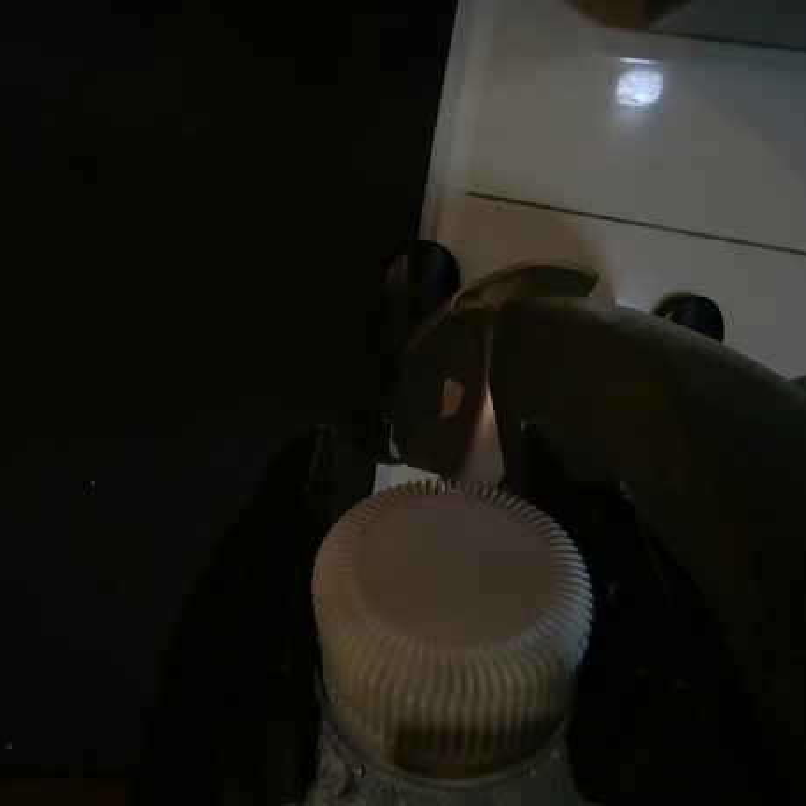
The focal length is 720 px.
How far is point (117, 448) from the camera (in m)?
0.629
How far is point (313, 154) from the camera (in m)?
0.583
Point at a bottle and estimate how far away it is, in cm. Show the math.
Pixel: (453, 638)
Opposite edges: (319, 642), (586, 648)
Size in the image = √((586 − 319)² + (648 − 642)²) = 267 px
Actual size ≈ 2.6 cm
Depth = focal length × actual size / size in the image = 720 × 2.6 / 267 = 7.0 cm
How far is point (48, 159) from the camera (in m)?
0.579
